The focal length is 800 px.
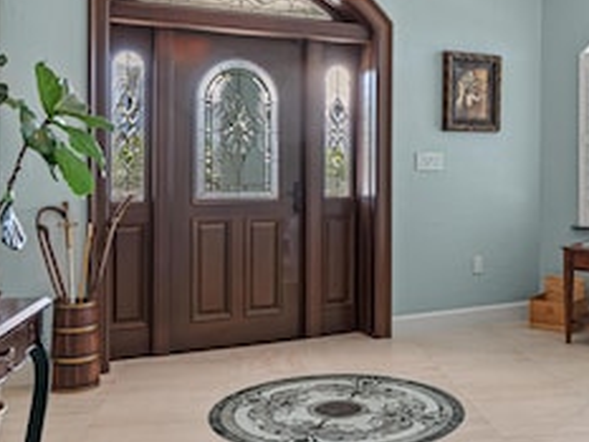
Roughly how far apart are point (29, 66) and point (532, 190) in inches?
141

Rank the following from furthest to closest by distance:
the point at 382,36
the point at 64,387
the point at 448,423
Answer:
the point at 382,36 > the point at 64,387 > the point at 448,423

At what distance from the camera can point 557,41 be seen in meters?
5.76

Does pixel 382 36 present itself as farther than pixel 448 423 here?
Yes

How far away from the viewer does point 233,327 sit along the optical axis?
17.4 feet

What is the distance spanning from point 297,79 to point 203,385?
6.79 ft

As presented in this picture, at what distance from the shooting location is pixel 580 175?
5714mm

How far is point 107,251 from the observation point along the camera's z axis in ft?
14.9

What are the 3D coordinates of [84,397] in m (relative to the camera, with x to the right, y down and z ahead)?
(-1.04, 0.89, 4.28)

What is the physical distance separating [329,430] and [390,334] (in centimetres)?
184

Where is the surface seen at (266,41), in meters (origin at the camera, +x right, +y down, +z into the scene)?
(-0.16, -1.17, 5.19)

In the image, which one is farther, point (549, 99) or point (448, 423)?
point (549, 99)

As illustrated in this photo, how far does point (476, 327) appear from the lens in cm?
565

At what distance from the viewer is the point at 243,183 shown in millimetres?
5237

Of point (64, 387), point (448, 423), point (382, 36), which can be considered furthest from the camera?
point (382, 36)

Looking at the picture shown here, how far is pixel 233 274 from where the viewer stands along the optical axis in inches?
207

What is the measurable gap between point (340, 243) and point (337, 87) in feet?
3.56

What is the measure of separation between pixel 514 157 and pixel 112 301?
3002 mm

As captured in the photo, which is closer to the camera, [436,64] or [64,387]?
[64,387]

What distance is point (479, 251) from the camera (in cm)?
574

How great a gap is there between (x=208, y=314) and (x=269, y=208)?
78 centimetres

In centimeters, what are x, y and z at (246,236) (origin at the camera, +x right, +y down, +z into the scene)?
(-29, 9, 527)

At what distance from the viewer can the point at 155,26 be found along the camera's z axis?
15.9 feet
